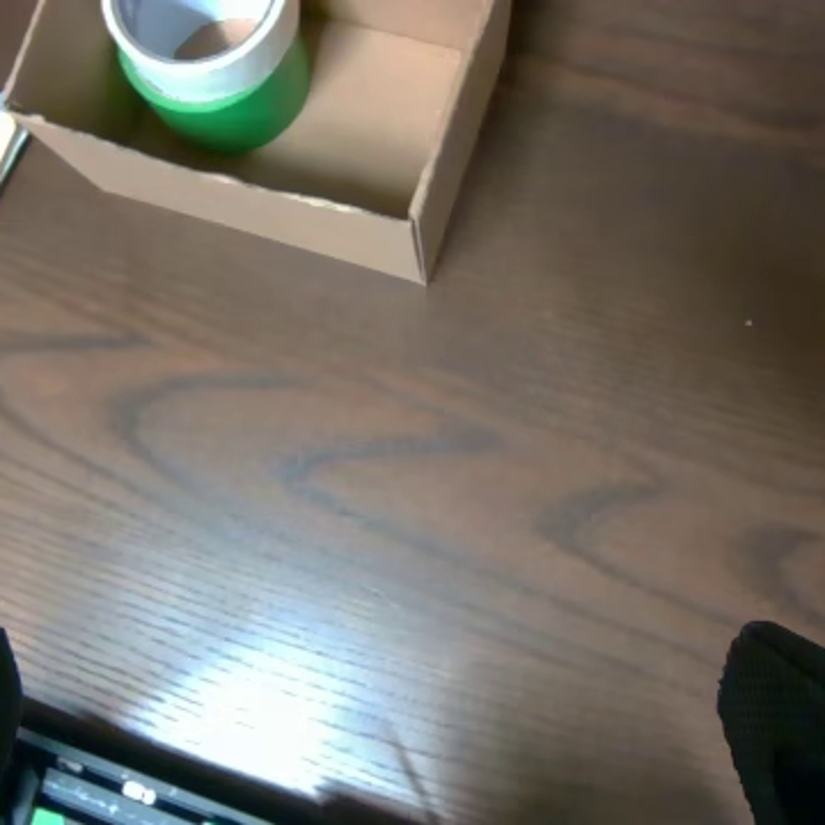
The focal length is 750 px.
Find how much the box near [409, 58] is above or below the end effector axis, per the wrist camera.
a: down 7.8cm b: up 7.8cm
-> b: up 7.8cm
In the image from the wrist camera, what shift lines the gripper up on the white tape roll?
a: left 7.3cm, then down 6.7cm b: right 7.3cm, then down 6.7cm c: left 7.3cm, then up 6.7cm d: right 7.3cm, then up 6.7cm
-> c: left 7.3cm, then up 6.7cm
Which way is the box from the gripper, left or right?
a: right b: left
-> a: right
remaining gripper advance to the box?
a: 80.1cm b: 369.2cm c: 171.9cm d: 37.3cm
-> d: 37.3cm
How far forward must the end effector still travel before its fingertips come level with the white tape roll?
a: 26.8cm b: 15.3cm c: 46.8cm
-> a: 26.8cm
